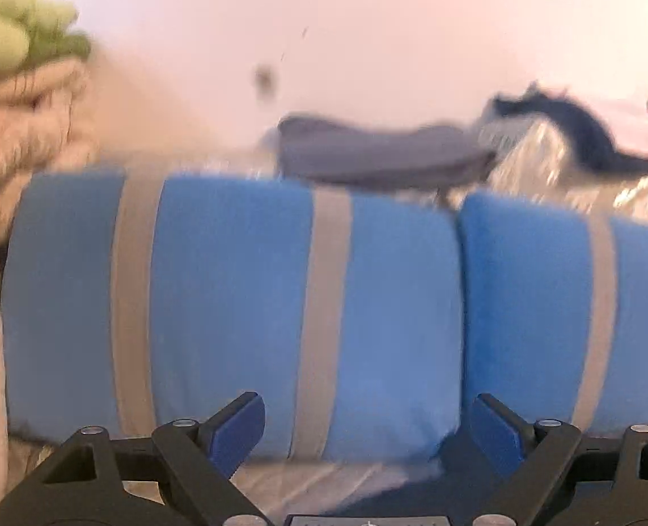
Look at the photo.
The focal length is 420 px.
The camera is separated from the spot at column 208, row 12 by 67.0 cm.
Between the spot at column 334, row 134 and the spot at column 313, row 296, the greater distance from the camera belongs to the spot at column 334, row 134.
The depth of the spot at column 258, row 105 exceeds that of the spot at column 625, row 266 by 25.0 cm.
The estimated depth of the spot at column 105, row 204 from the camera is 41.1 cm.
The spot at column 334, row 134 and the spot at column 208, row 12 sit about 36.3 cm from each other.
The estimated distance from the spot at column 264, row 115 to the spot at column 258, row 105 is 2.3 cm.
The distance from the camera to the spot at column 264, row 115 is 73.7 cm.
The straight-line distance between the spot at column 313, row 296 and the spot at column 625, row 266 is 43.6 cm.
